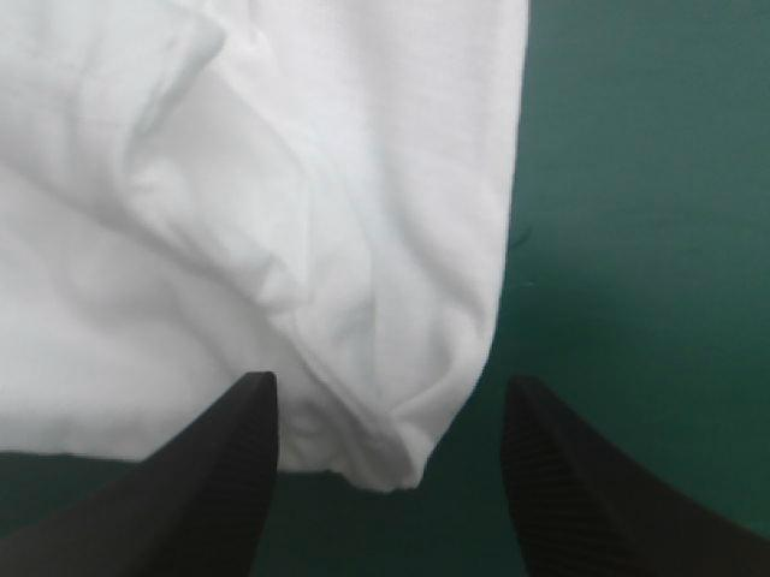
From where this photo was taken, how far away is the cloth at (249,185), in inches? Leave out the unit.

5.2

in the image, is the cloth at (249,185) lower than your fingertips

no

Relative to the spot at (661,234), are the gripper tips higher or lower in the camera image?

lower

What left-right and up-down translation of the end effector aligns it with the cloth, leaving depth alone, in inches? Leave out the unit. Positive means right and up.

[-1.2, 1.6]

